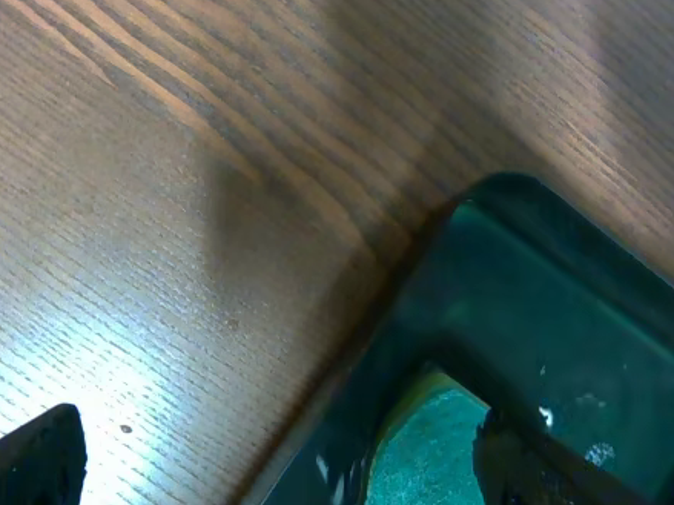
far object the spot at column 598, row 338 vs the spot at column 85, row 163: spot at column 598, row 338
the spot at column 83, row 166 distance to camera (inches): 7.7
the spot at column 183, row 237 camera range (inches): 8.1
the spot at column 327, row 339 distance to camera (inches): 8.7
